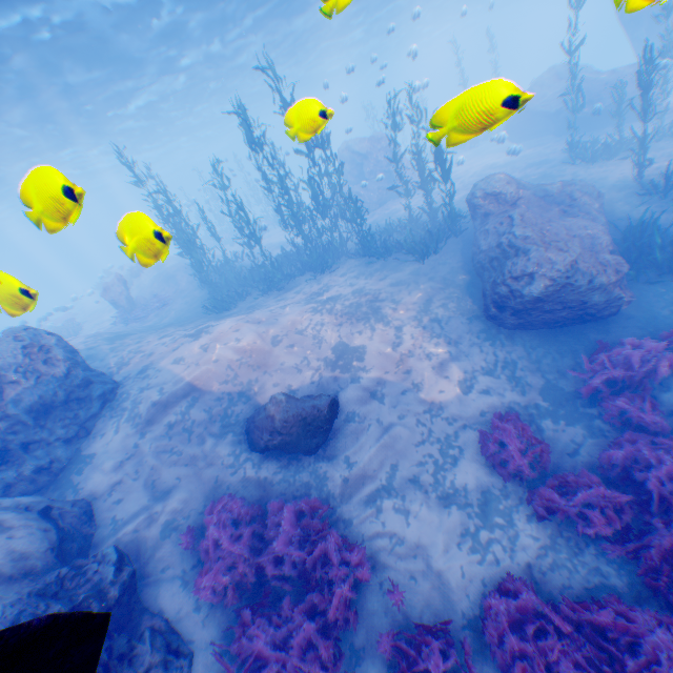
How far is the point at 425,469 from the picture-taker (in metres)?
7.32

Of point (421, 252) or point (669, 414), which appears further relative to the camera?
point (421, 252)

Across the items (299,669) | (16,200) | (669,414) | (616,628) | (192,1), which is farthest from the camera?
(16,200)

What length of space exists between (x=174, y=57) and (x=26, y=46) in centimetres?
895

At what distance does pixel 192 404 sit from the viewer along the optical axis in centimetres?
927

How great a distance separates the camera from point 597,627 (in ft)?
15.0

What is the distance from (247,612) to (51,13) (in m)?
21.1

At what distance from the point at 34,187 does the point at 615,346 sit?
10606 millimetres

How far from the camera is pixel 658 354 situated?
7367 millimetres

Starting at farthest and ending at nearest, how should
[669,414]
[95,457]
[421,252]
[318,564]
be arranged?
[421,252] > [95,457] > [669,414] > [318,564]

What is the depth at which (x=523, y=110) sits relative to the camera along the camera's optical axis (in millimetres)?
22297

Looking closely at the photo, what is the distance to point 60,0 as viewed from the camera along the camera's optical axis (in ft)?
41.4

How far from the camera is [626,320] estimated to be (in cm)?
856

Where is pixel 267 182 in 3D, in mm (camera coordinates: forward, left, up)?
(13875, 2840, 6352)

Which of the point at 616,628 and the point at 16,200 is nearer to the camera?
the point at 616,628

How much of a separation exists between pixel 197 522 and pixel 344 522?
321 centimetres

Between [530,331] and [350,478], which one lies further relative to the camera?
[530,331]

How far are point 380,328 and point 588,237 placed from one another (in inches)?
265

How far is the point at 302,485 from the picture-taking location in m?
7.70

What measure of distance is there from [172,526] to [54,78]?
920 inches

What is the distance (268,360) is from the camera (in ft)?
33.1

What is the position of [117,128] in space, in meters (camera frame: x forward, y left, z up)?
(29.91, 19.49, 18.46)

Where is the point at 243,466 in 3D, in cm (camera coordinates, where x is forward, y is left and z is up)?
(816, 226, -315)
